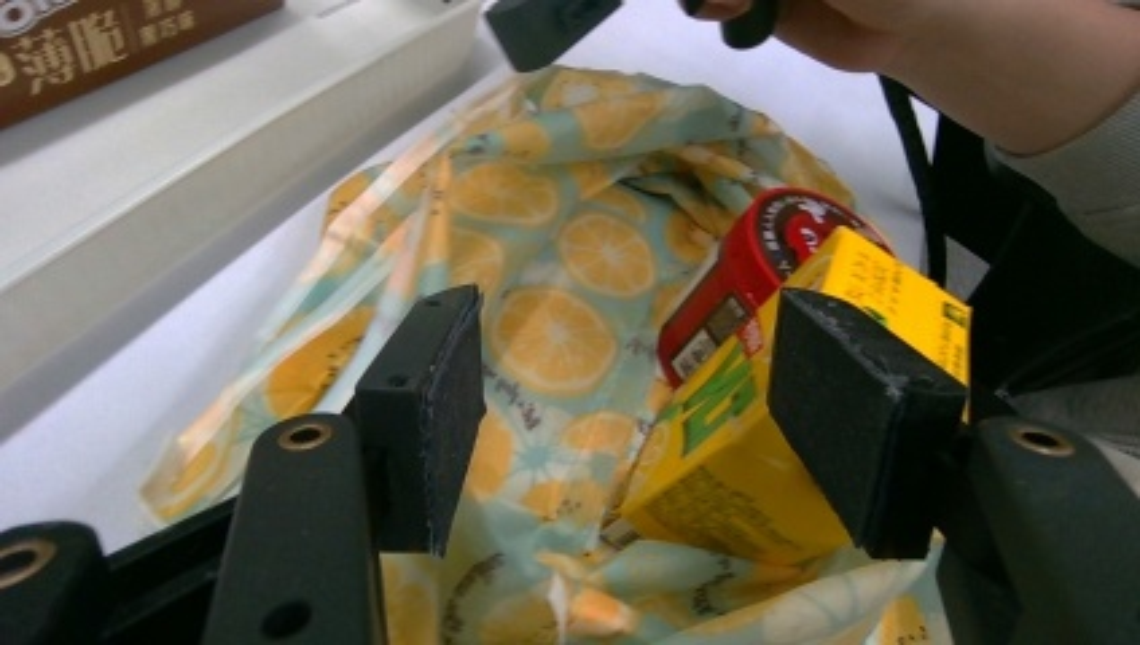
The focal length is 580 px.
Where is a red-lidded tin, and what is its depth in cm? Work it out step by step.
Location: (789, 221)
Edge pixels: (664, 324), (846, 208)
Size in the image = √((846 − 664)² + (324 − 208)²) = 216 px
True size ≈ 8.0 cm
Depth = focal length × true size / size in the image = 580 × 8.0 / 216 = 21.5 cm
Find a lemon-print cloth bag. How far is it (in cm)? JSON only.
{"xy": [563, 202], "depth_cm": 22.7}
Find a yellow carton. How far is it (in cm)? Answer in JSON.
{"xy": [721, 495], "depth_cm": 14.8}
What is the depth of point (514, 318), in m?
0.232
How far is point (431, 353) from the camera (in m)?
0.080
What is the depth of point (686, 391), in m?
0.200
